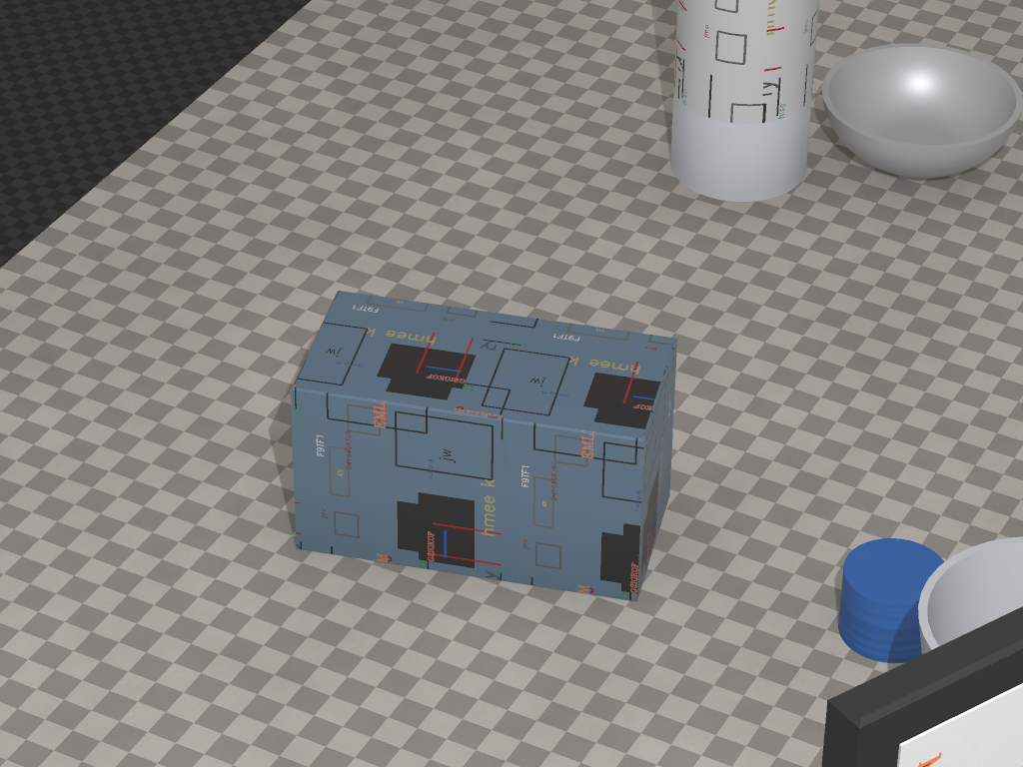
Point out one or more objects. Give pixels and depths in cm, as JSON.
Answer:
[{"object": "bowl", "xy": [921, 108], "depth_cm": 147.7}]

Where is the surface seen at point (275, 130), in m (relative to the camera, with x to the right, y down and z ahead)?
(-0.106, -0.113, 1.470)

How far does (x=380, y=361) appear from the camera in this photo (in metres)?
1.20

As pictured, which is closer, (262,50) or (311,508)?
(311,508)

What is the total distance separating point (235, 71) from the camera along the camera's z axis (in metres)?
1.51

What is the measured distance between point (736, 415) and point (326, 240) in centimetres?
20.8

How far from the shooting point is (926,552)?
3.914 feet

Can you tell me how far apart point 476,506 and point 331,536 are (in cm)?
6.1

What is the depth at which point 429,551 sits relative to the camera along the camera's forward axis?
4.000 ft

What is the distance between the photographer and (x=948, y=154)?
1410 mm

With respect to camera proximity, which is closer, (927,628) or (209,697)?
(927,628)

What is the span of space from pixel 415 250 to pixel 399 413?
0.725ft

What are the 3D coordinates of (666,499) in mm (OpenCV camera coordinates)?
(59, 44, 1254)

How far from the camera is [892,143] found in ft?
4.62

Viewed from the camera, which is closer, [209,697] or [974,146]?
[209,697]

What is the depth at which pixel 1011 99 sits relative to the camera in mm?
1447

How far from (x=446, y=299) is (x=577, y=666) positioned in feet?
0.77

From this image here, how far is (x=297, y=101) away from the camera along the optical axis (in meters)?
1.49
